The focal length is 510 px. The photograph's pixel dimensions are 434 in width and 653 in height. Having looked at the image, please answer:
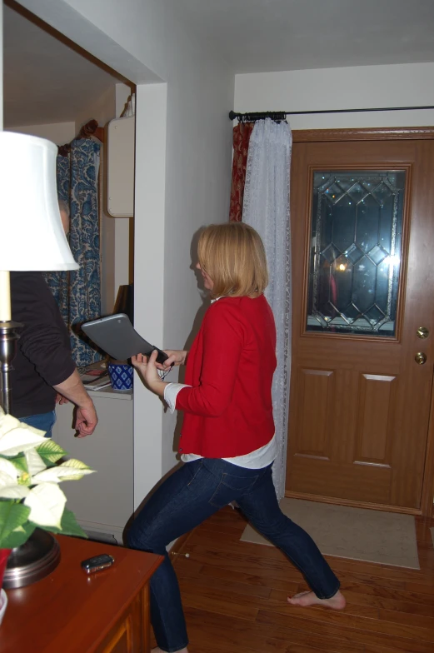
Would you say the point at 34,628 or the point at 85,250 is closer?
the point at 34,628

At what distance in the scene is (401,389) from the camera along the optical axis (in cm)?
285

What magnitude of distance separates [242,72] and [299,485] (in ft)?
7.92

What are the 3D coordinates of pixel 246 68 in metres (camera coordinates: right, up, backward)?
(0.17, 1.42, -2.83)

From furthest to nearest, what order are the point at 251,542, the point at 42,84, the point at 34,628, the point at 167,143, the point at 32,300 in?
1. the point at 42,84
2. the point at 251,542
3. the point at 167,143
4. the point at 32,300
5. the point at 34,628

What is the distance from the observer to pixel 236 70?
9.41 feet

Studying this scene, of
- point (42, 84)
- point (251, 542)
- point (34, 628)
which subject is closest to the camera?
point (34, 628)

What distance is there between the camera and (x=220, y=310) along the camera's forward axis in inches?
58.4

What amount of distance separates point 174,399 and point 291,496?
1822 mm

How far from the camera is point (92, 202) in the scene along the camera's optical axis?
3.06m

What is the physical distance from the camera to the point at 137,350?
167 cm

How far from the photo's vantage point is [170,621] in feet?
5.28

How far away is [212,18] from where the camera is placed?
2.24 meters

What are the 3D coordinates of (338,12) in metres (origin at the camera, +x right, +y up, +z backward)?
(0.52, 1.33, -2.18)

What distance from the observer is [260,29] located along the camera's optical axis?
2357 millimetres

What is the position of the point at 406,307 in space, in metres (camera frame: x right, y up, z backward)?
(1.04, 0.10, -2.81)

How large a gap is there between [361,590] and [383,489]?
2.85 feet

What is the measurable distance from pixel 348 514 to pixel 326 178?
1.89 metres

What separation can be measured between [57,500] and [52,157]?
1.84 feet

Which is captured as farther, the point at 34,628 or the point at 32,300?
the point at 32,300

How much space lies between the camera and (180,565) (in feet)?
7.59

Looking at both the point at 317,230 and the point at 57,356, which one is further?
the point at 317,230

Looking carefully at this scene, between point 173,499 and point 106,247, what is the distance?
2.02 m
